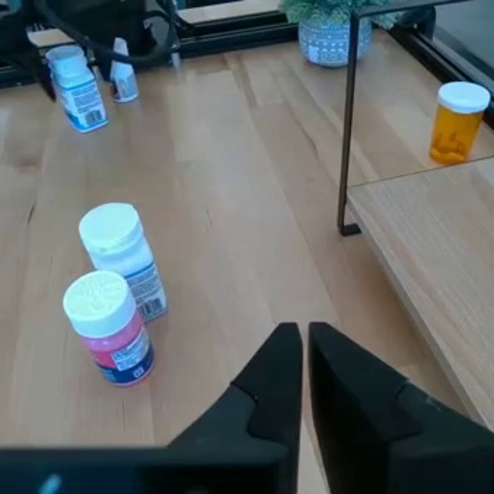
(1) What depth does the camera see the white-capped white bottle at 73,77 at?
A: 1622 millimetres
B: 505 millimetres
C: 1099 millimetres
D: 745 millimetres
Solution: B: 505 millimetres
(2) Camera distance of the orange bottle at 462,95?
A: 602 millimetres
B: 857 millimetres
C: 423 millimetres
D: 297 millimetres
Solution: C: 423 millimetres
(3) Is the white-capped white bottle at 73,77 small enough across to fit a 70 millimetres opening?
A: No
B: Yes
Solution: B: Yes
